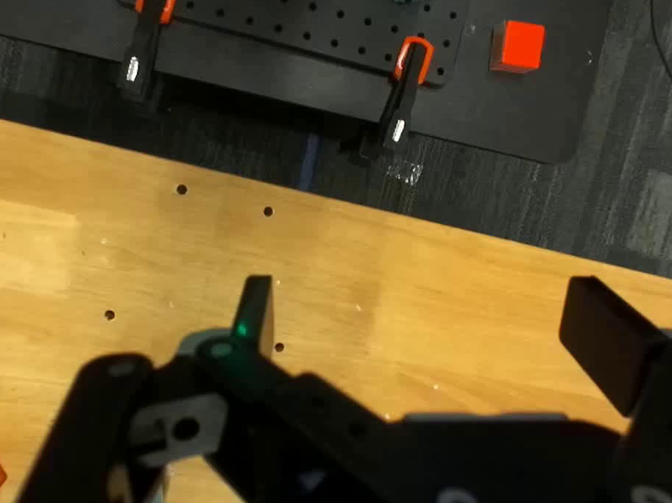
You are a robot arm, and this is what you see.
Prompt: Give the depth of the red block seen at (518, 35) relative to the camera. No need to be exact. Spell it out.
Response: Five hundred millimetres

Prompt: Teleop here, how wide is the red block seen at (518, 35) so I can set the jaws? No need to be exact. Spell it out.
Response: Forty-five millimetres

